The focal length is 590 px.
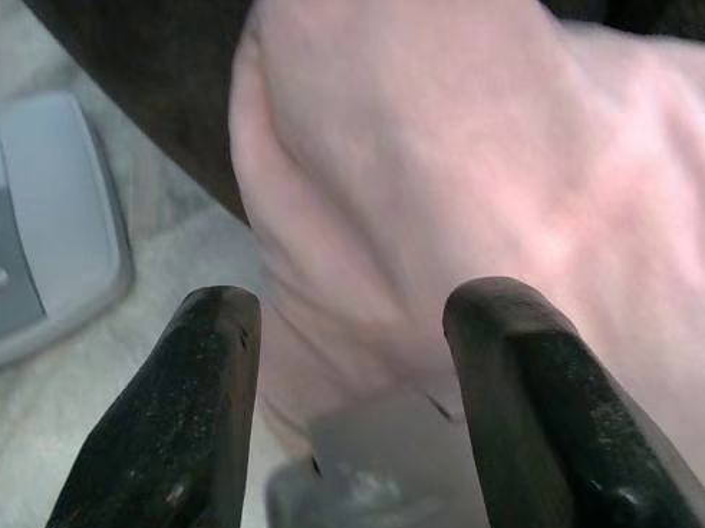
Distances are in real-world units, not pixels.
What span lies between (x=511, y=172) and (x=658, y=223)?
0.131 ft

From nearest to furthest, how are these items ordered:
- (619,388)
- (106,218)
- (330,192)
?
(619,388), (330,192), (106,218)

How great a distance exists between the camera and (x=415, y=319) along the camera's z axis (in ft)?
0.598

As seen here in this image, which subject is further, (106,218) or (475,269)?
(106,218)

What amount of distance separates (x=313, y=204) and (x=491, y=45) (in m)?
0.070

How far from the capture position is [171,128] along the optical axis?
0.278 metres

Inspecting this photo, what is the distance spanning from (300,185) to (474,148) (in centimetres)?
5.9

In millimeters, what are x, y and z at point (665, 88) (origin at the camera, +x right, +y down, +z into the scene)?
(82, -46, 158)

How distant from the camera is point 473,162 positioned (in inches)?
6.21

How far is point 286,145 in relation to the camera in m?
0.187

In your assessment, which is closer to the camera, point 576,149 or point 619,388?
point 619,388

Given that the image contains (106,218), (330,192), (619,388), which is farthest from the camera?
(106,218)

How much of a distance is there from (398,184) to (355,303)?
0.048 m

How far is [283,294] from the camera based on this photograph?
0.226m

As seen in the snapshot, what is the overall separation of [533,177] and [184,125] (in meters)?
0.176

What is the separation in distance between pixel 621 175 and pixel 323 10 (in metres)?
0.092

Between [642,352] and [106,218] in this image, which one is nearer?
[642,352]

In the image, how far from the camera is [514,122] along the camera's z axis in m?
0.155

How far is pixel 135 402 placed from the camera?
6.3 cm

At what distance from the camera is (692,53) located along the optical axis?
16.4 centimetres

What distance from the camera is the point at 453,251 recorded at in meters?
0.166

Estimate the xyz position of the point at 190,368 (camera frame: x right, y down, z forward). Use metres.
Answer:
(-0.019, 0.012, 0.067)

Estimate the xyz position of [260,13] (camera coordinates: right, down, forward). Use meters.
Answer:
(-0.029, -0.077, 0.177)
